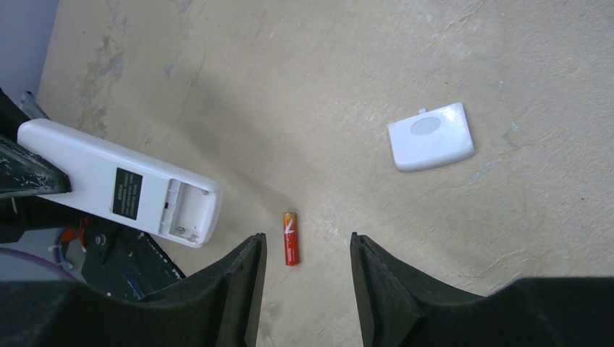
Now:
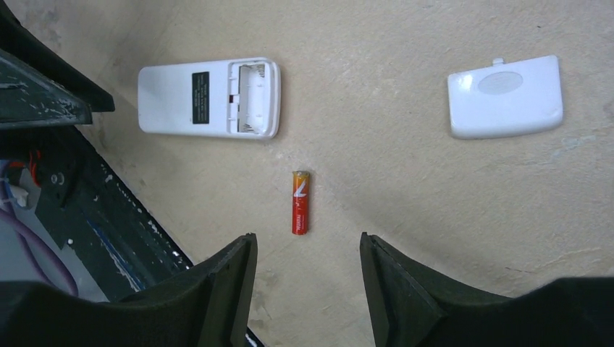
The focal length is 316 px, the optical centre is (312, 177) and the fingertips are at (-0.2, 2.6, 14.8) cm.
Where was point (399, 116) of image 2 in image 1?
[358, 160]
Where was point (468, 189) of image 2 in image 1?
[418, 212]
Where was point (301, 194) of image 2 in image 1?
[290, 231]
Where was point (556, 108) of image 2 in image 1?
[467, 140]
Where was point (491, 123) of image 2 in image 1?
[423, 157]
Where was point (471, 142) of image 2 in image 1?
[414, 173]
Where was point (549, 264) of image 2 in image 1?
[490, 268]
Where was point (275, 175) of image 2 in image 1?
[270, 217]
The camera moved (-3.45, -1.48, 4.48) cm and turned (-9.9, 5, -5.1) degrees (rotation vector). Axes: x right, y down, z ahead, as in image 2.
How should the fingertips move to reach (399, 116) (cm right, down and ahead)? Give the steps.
Match in image 1: (358, 160)
Lens distortion: small
With the camera's turn undone = (358, 160) rotated by (9.9, -5, 5.1) degrees = (335, 108)
Disparity in x = 335 - 399 = -64 px
Pixels from centre = 335 - 312 = 23 px
Depth = (focal length · move right - pixels from centre · move ahead) / disparity = (316 · (-3.45) - 23 · 4.48) / (-64) = (-1090.2 - 103.04) / (-64) = -1193.24 / (-64) = 18.6 cm
Right of the camera = (x - centre x) · depth / focal length = (399 - 312) · 18.6 / 316 = 5.1 cm
Down from the camera = (y - centre y) · depth / focal length = (116 - 177) · 18.6 / 316 = -3.6 cm
From the fingertips = (right, down, depth) - fingertips = (5.1, -3.6, 18.6) - (-0.2, 2.6, 14.8) = (5.3, -6.2, 3.8) cm
Between the fingers? no
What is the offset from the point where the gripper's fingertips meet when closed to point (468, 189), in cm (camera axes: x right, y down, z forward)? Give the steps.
Match in image 1: (418, 212)
Lens distortion: small
With the camera's turn undone = (418, 212) rotated by (9.9, -5, 5.1) degrees = (387, 165)
Disparity in x = 387 - 468 = -81 px
Pixels from centre = 387 - 312 = 75 px
Depth = (focal length · move right - pixels from centre · move ahead) / disparity = (316 · (-3.45) - 75 · 4.48) / (-81) = (-1090.2 - 336) / (-81) = -1426.2 / (-81) = 17.6 cm
Right of the camera = (x - centre x) · depth / focal length = (468 - 312) · 17.6 / 316 = 8.7 cm
Down from the camera = (y - centre y) · depth / focal length = (189 - 177) · 17.6 / 316 = 0.7 cm
From the fingertips = (right, down, depth) - fingertips = (8.7, 0.7, 17.6) - (-0.2, 2.6, 14.8) = (8.9, -1.9, 2.8) cm
Between the fingers? no
